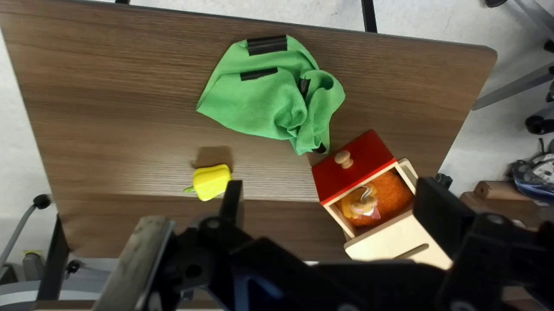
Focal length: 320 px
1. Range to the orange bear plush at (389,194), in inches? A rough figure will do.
18in
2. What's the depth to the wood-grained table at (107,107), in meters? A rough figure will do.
0.44m
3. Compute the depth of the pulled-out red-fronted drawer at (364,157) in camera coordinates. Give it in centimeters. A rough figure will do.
45cm
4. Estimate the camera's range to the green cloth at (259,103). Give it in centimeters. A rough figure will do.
43cm
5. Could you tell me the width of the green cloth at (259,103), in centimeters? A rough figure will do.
17cm
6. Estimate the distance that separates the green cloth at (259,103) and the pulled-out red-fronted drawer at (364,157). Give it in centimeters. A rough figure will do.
17cm
